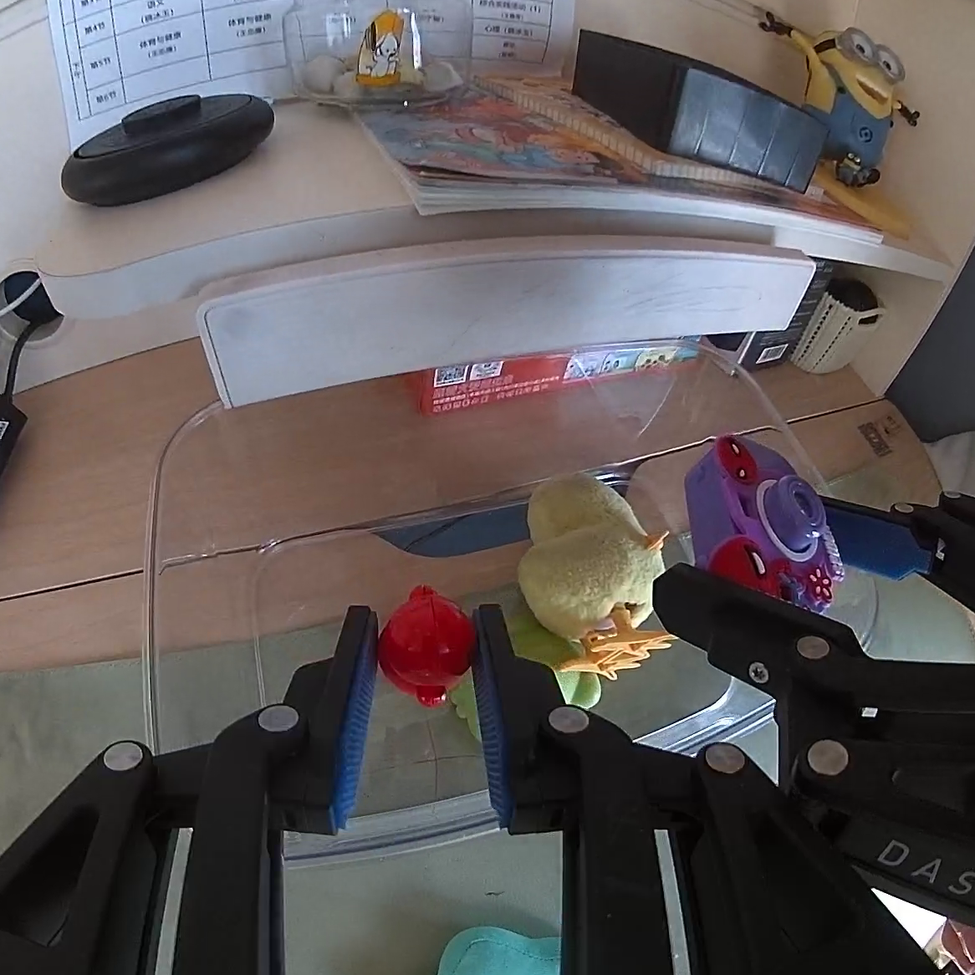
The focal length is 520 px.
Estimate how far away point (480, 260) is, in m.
0.132
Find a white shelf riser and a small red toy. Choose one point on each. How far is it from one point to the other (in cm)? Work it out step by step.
White shelf riser: at (506, 310), depth ~ 14.8 cm
Small red toy: at (426, 646), depth ~ 10.2 cm
Offset in the image plane ~ 9.0 cm
Depth offset = 14.8 - 10.2 = 4.6 cm
Distance = sqrt(offset in the image plane**2 + depth offset**2) = sqrt(9.0**2 + 4.6**2) = 10.1 cm
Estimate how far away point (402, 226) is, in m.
0.133
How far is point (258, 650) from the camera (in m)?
0.214
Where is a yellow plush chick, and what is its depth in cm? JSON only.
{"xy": [589, 561], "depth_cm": 18.1}
